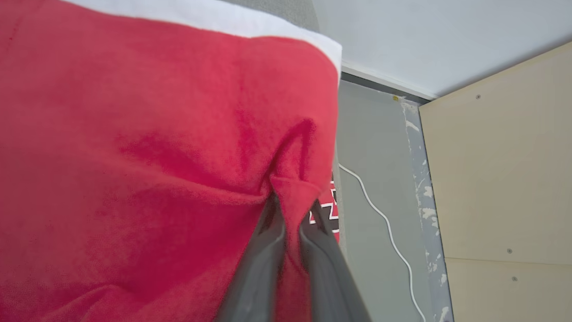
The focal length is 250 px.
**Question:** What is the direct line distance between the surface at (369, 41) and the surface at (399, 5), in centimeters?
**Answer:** 10.5

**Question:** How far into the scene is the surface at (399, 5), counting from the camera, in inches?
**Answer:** 21.2

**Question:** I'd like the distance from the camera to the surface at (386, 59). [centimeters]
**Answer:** 71.4

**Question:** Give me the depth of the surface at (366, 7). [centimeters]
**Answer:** 54.5

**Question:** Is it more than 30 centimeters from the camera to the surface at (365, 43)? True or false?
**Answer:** True

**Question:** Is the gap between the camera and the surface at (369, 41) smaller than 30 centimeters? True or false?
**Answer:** False

